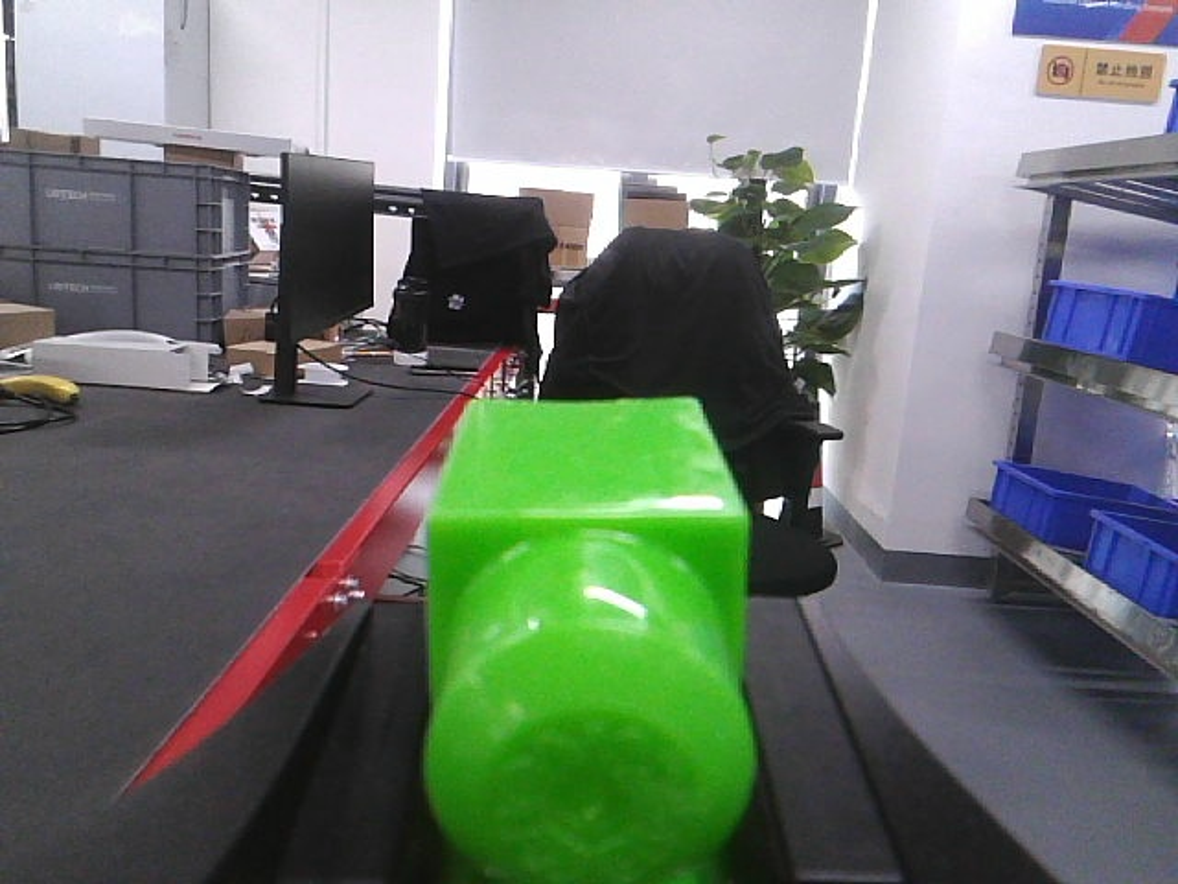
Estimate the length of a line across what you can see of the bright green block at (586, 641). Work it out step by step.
Physical size ≈ 2.9 cm
Opposite edges: (429, 641), (742, 641)
Apparent size = 742 - 429 = 313 px
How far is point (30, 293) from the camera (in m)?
2.063
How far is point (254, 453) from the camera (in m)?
1.367
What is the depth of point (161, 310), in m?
2.135
